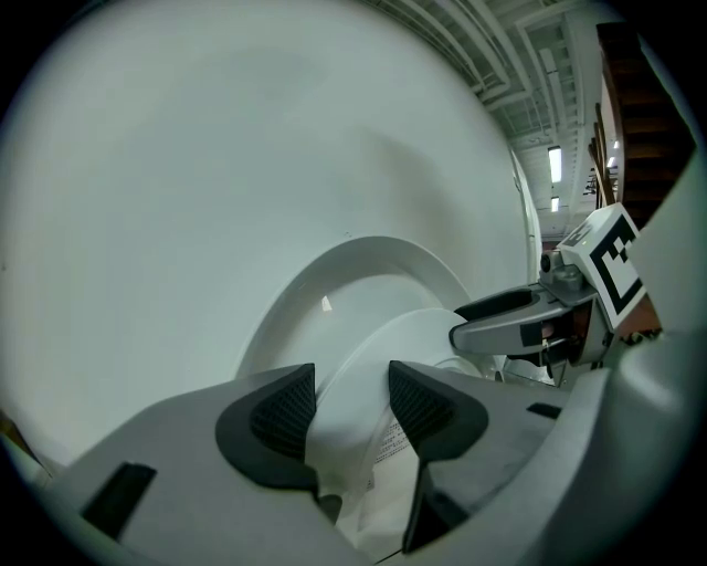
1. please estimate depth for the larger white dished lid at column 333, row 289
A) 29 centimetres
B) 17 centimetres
B)
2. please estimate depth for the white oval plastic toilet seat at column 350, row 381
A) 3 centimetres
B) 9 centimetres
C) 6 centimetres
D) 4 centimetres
B)
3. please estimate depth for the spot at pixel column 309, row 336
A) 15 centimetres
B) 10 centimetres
A)
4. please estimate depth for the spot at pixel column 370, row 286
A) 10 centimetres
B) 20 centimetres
B)
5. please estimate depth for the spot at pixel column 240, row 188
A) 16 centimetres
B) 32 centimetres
A)
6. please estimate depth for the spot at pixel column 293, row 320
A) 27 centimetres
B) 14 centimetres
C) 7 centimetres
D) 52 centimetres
B)
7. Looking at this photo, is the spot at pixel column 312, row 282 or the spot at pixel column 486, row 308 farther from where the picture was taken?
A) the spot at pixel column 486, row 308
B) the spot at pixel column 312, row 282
A)
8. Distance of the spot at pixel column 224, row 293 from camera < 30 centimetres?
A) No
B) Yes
B)
